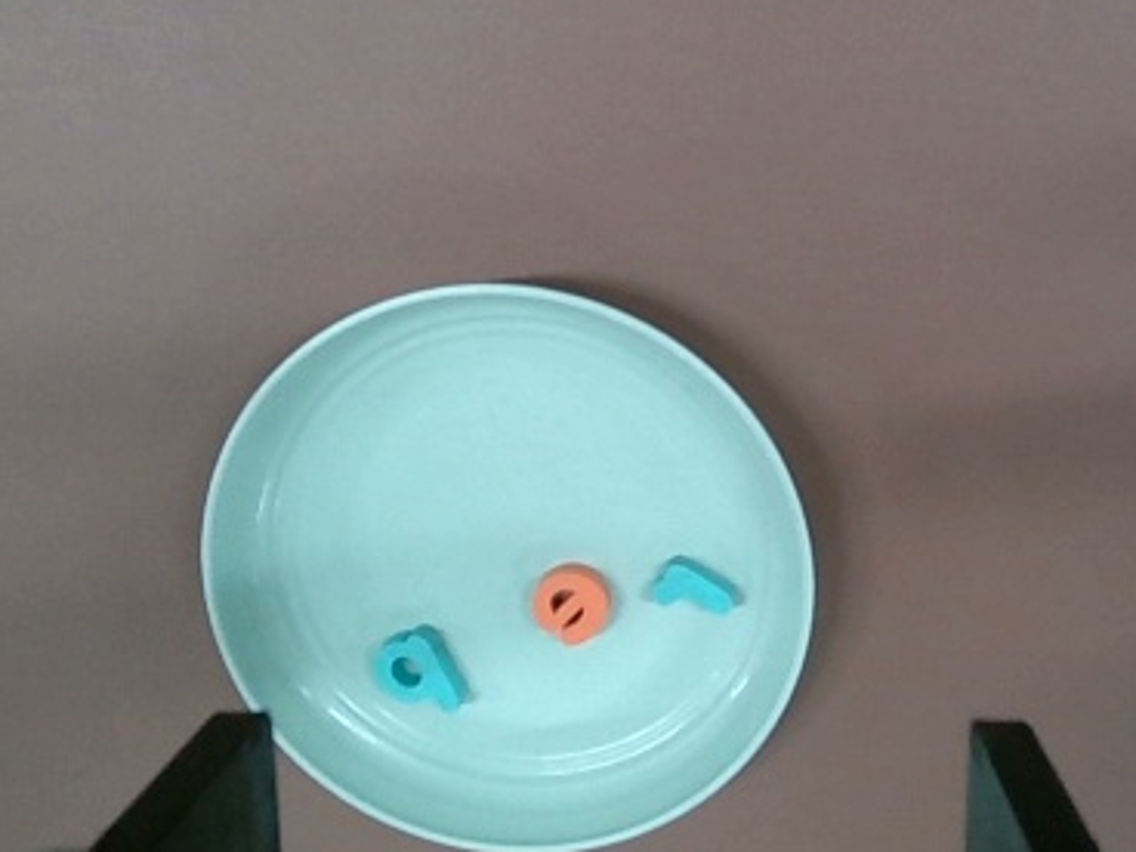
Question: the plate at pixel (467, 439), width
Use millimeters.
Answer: 196mm

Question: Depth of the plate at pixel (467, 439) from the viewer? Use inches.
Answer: 15.5in

